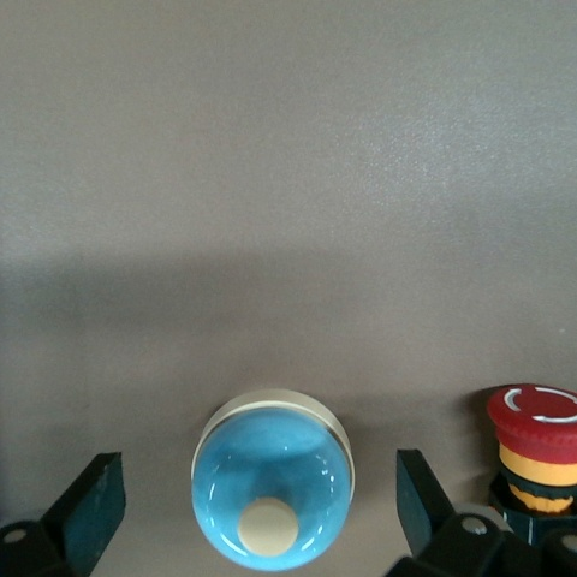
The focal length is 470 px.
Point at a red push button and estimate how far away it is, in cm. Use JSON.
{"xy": [548, 451], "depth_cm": 15.3}
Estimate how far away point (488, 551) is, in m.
0.10
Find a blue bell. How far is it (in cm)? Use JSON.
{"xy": [273, 481], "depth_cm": 15.6}
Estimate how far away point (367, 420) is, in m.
0.19
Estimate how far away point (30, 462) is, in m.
0.19
